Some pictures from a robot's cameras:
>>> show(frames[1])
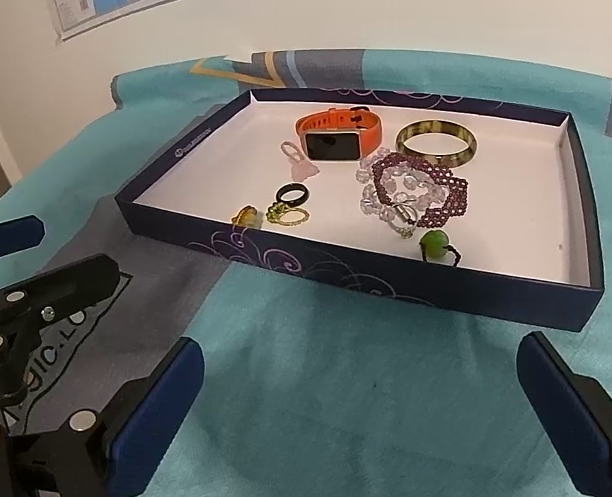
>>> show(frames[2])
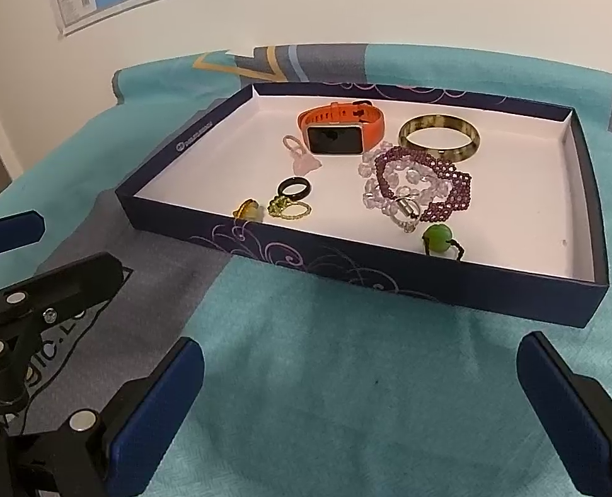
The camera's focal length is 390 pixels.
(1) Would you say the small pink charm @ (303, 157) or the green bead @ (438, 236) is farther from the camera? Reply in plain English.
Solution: Looks like the small pink charm.
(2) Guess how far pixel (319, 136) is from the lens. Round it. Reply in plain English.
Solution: Around 0.28 m.
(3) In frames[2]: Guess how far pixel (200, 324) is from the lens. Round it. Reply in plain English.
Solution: That's 0.20 m.
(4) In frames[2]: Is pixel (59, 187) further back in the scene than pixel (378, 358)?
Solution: yes
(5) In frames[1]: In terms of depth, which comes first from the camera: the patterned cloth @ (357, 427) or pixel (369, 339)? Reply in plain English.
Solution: The patterned cloth @ (357, 427), by the look of it.
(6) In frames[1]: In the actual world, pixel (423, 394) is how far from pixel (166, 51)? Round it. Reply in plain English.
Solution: Approximately 0.55 m.
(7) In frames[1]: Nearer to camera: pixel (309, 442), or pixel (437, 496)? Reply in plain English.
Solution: It's pixel (437, 496).
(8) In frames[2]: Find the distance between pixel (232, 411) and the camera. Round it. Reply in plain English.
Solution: I'd estimate 0.16 m.
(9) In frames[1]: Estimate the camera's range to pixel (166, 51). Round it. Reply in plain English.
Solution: Close to 0.49 m.
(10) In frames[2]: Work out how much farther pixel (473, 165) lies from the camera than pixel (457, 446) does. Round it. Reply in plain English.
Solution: 0.12 m behind.
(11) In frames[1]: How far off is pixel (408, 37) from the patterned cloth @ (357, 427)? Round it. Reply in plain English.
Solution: About 0.36 m.
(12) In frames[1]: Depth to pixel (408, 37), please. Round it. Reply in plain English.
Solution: Roughly 0.34 m.
